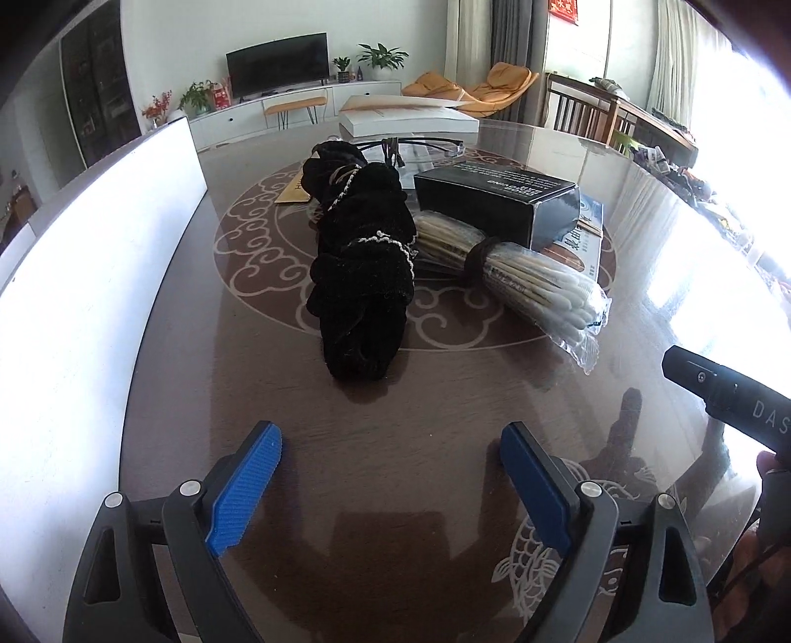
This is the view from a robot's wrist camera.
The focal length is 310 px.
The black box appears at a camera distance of 5.7 inches.
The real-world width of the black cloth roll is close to 1.8 inches.
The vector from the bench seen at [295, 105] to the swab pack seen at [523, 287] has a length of 105.2 inches.
